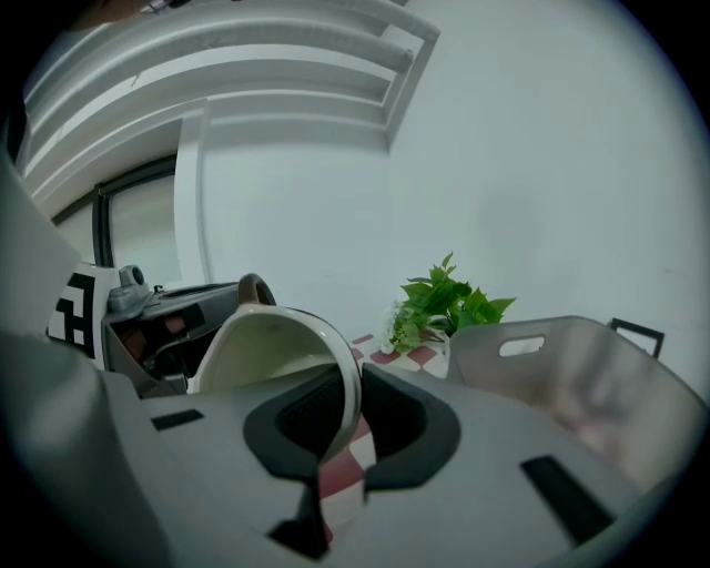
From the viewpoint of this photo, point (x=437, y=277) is 37.2 cm away.
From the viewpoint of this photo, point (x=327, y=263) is 75.3 cm away.
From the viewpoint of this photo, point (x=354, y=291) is 84.4 cm away.
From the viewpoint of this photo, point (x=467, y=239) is 47.7 cm away.
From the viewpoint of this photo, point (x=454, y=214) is 50.1 cm away.
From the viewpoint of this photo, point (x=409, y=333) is 48.4 cm away.
